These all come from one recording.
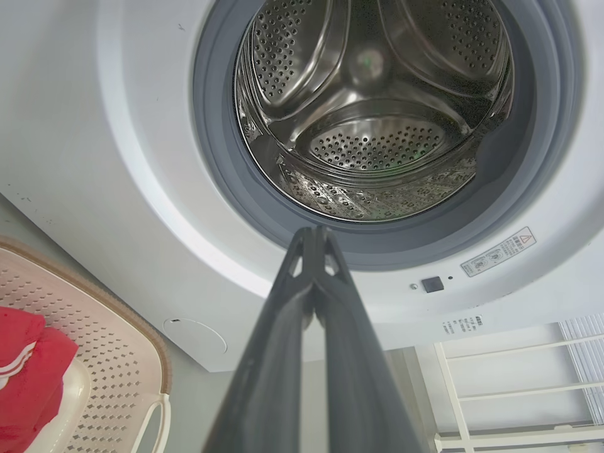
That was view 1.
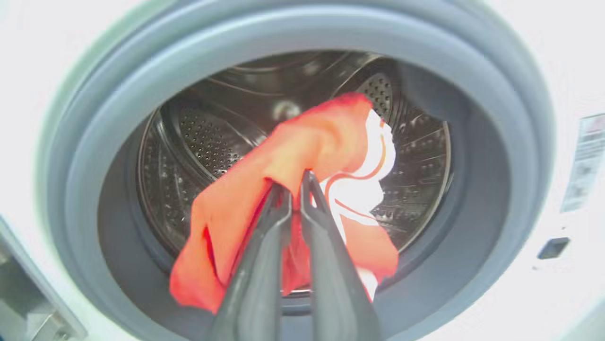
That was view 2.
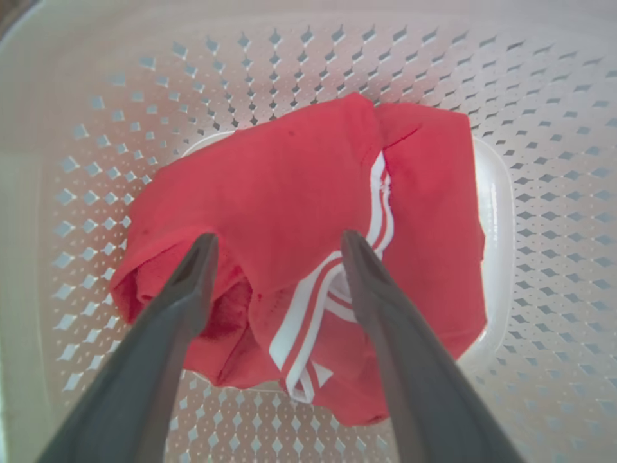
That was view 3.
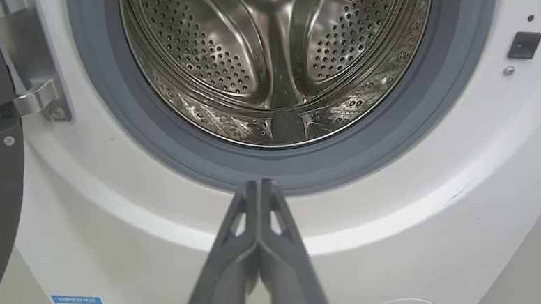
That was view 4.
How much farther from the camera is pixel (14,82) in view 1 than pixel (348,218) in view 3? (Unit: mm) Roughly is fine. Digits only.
150
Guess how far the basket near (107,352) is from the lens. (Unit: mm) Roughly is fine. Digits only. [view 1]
425
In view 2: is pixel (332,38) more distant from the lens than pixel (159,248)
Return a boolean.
False
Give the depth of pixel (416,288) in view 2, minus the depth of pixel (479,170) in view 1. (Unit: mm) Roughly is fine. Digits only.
-92
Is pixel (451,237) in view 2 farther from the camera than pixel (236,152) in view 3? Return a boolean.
True
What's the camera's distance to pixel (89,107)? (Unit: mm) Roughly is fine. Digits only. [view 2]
101
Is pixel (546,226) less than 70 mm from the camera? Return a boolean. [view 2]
False
